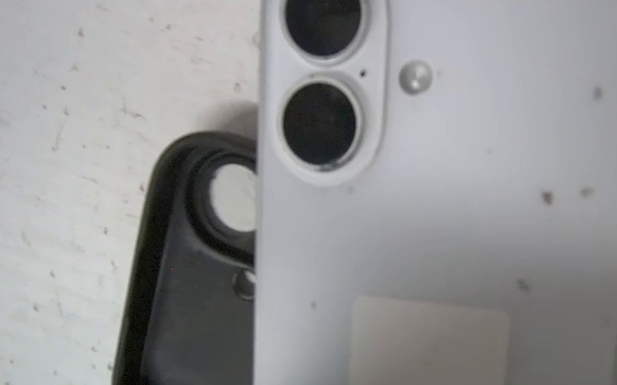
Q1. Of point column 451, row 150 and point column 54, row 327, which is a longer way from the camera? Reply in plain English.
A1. Point column 54, row 327 sits farther back.

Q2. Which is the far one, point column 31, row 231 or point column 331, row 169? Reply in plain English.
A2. I think point column 31, row 231.

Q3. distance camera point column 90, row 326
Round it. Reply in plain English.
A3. About 5 in.

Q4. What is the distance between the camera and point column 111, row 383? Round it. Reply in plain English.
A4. Roughly 5 in.

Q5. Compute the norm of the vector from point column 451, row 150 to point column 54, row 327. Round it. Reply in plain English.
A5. My estimate is 5 in.

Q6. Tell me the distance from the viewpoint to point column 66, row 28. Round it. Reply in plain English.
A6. I'd say 5 in.

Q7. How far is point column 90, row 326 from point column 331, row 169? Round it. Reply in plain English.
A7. Close to 3 in.

